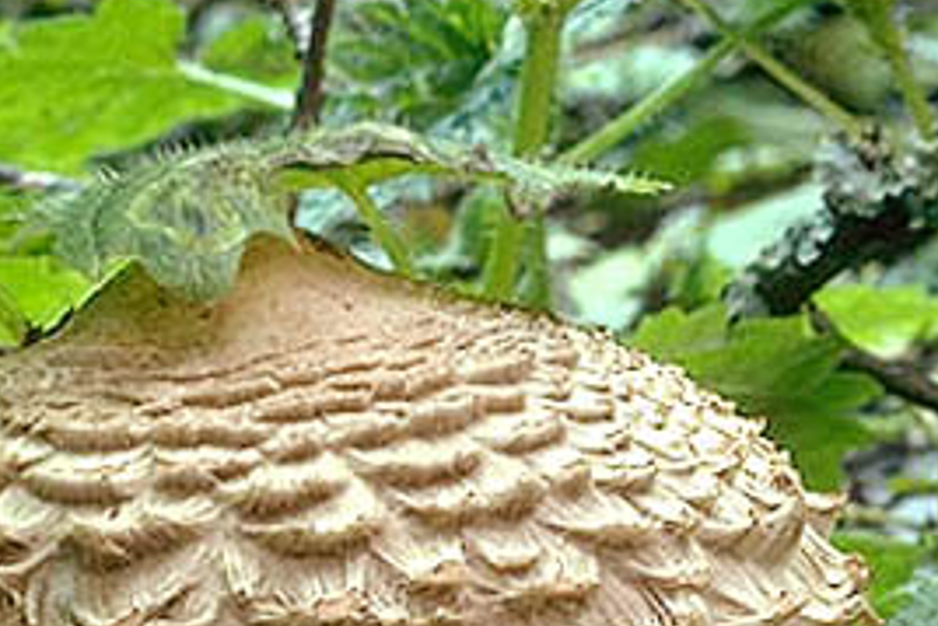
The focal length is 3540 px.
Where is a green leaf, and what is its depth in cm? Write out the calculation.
Position in the image: (260, 187)
Endpoints: (50, 229), (652, 187)
Size in pixels = √((652 - 50)² + (229 - 187)²) = 603 px
Physical size ≈ 5.7 cm
Distance = focal length · physical size / size in pixels = 3540 · 5.7 / 603 = 33.5 cm
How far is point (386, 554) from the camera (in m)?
0.320
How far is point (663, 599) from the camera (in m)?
0.324
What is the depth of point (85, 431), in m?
0.332
